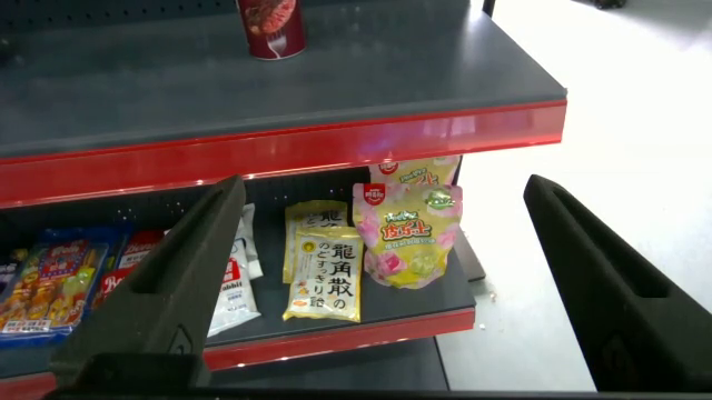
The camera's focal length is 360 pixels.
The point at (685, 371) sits 6.6cm from the camera.
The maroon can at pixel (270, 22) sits 37.6cm from the camera.
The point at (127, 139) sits 30.7cm from the camera.
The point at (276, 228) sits 78.8cm from the camera.
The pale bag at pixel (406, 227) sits 60.5cm from the camera.
